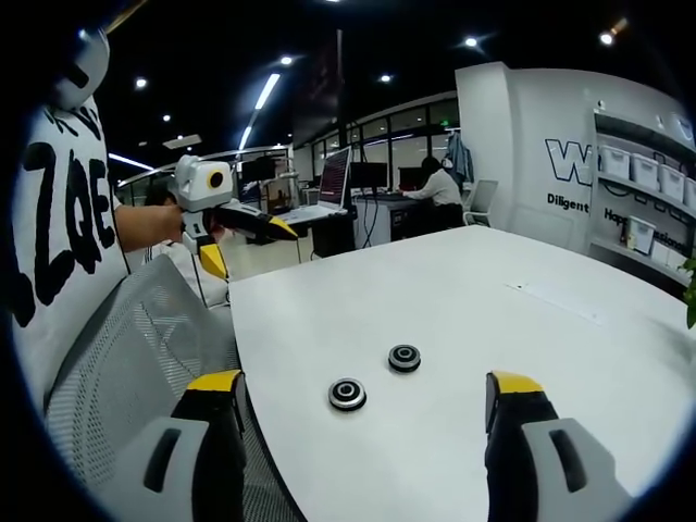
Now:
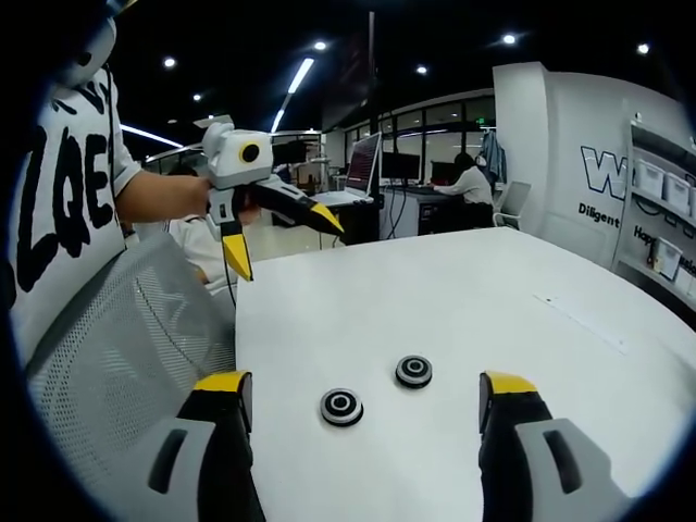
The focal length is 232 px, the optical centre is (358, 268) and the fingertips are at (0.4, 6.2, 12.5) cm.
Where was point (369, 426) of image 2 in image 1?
[372, 409]
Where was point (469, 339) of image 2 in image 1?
[450, 328]
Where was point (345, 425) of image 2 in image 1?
[351, 409]
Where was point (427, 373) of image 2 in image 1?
[416, 358]
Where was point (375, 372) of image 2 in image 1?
[370, 361]
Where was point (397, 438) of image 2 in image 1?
[398, 415]
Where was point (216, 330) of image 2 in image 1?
[220, 343]
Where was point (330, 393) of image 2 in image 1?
[336, 382]
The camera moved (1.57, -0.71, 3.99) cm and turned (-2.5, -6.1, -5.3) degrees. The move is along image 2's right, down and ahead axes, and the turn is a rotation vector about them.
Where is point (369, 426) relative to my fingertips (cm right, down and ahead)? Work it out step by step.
In image 1: (372, 409)
Lens distortion: too large to triangulate
Depth by eye: about 18.9 cm
Right of the camera: about 1.1 cm
Down from the camera: about 15.6 cm
Offset = (right, down, depth) - fingertips = (1.1, 15.6, 18.9) - (0.4, 6.2, 12.5) = (0.7, 9.4, 6.4) cm
Between the fingers? no
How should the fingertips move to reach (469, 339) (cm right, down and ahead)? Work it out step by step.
In image 1: (450, 328)
Lens distortion: too large to triangulate
Depth by eye: about 30.1 cm
Right of the camera: about 16.3 cm
Down from the camera: about 10.5 cm
Offset = (right, down, depth) - fingertips = (16.3, 10.5, 30.1) - (0.4, 6.2, 12.5) = (15.9, 4.3, 17.6) cm
Between the fingers? no
